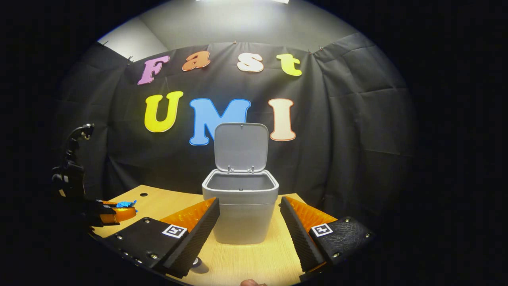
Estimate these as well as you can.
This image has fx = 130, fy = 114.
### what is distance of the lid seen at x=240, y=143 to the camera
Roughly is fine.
0.46 m

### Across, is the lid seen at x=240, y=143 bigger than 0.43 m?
no

